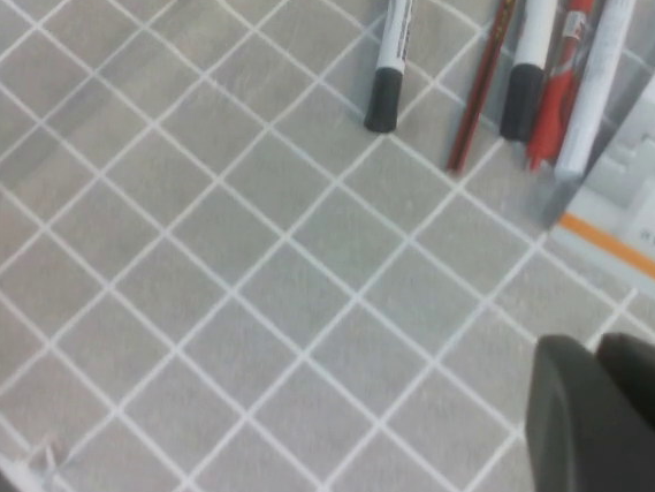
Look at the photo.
Estimate the camera's range to the spot at pixel x=112, y=220. [m] Just the number.
0.353

camera to the spot at pixel x=212, y=73 longer than camera to the spot at pixel x=446, y=448?
Yep

Who is nearer to the camera, the spot at pixel x=310, y=357 or the spot at pixel x=326, y=17?
spot at pixel x=310, y=357

Work out how far the spot at pixel x=200, y=173 is from the camera's viewpoint. [m] Just the number.
0.360

